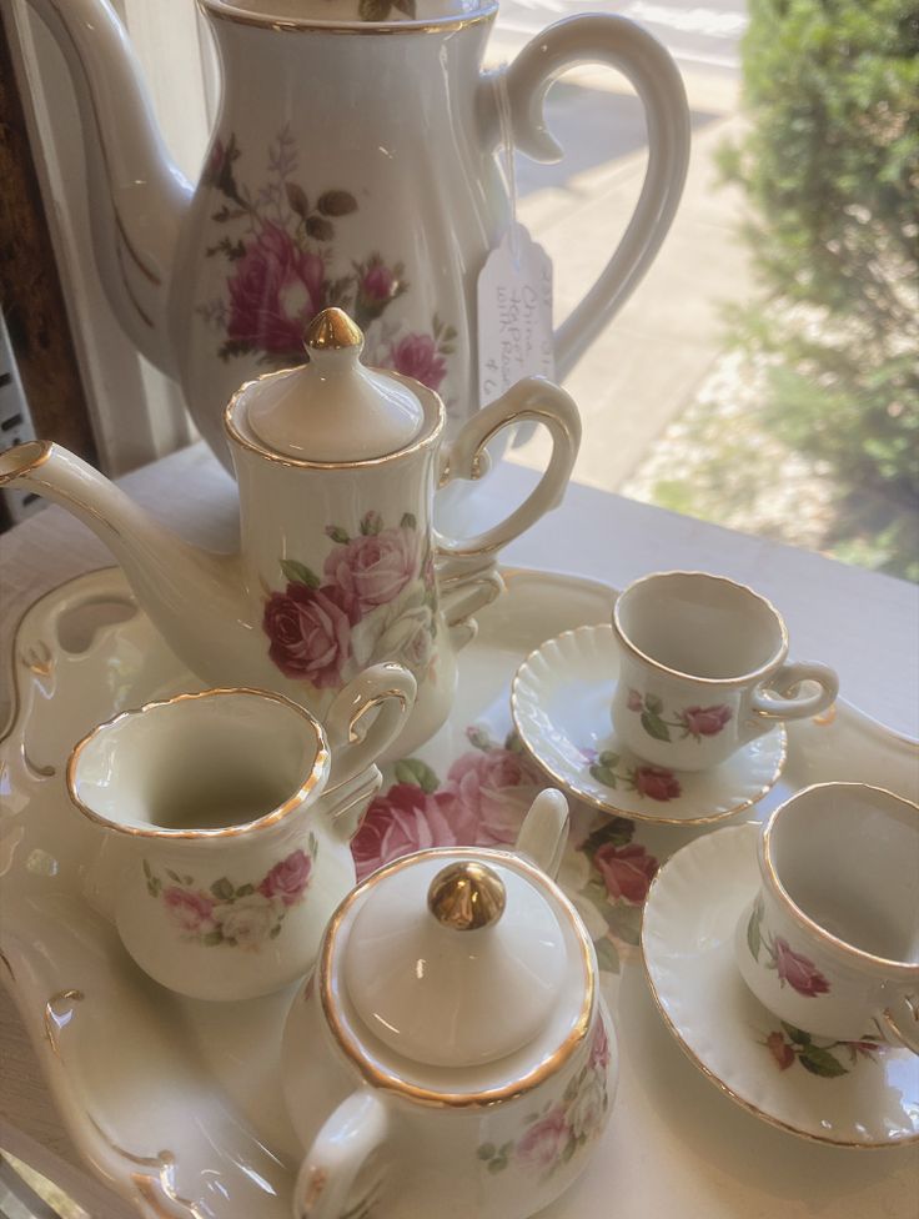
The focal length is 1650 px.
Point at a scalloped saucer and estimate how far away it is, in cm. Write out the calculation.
Pixel: (596, 755)
Edges: (513, 680), (748, 807)
Span in pixels = √((748 - 513)² + (807 - 680)²) = 267 px
Actual span ≈ 6.9 cm
Distance from the camera = focal length · actual span / span in pixels = 1650 · 6.9 / 267 = 42.6 cm
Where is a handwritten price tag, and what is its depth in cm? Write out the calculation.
Pixel: (515, 315)
Edges: (500, 396), (522, 225)
Span in pixels = √((522 - 500)² + (396 - 225)²) = 172 px
Actual span ≈ 4.7 cm
Distance from the camera = focal length · actual span / span in pixels = 1650 · 4.7 / 172 = 45.1 cm
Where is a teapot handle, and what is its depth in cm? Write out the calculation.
Pixel: (661, 151)
Edges: (573, 366), (598, 14)
Span in pixels = √((598 - 573)² + (366 - 14)²) = 353 px
Actual span ≈ 9.1 cm
Distance from the camera = focal length · actual span / span in pixels = 1650 · 9.1 / 353 = 42.5 cm
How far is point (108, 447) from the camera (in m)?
0.532
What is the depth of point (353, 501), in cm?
37.2
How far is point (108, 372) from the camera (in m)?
0.516
